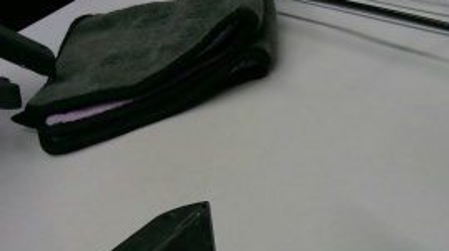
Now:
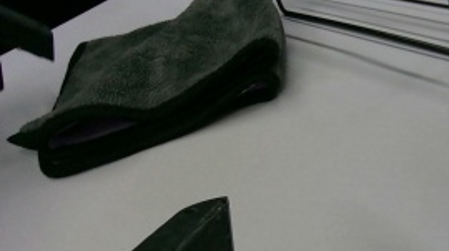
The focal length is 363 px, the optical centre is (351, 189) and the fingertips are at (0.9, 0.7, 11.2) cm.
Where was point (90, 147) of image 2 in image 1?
[87, 124]
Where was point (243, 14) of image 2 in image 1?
out of view
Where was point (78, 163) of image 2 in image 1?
[77, 140]
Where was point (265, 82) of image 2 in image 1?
[254, 59]
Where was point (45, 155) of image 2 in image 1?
[45, 133]
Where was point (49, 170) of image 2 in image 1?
[49, 147]
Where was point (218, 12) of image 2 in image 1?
out of view
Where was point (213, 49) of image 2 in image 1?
[203, 27]
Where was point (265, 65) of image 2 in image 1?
[248, 40]
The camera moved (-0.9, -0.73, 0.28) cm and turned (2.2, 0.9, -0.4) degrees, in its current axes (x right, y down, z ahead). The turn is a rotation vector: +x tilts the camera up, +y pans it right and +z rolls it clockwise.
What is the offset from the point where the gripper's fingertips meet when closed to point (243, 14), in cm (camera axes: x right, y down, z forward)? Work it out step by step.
In image 1: out of view, so can't triangulate
Estimated depth: about 28.3 cm
Right of the camera: about -8.5 cm
Down from the camera: about -13.8 cm
From the fingertips = (right, down, depth) - fingertips = (-8.5, -13.8, 28.3) - (0.9, 0.7, 11.2) = (-9.4, -14.5, 17.1) cm
Would the fingertips close on that exact spot? no
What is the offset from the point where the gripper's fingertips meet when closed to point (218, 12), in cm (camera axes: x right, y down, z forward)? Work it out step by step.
In image 1: out of view, so can't triangulate
Estimated depth: about 29.7 cm
Right of the camera: about -11.0 cm
Down from the camera: about -14.6 cm
From the fingertips = (right, down, depth) - fingertips = (-11.0, -14.6, 29.7) - (0.9, 0.7, 11.2) = (-11.9, -15.3, 18.5) cm
Would the fingertips close on that exact spot? no
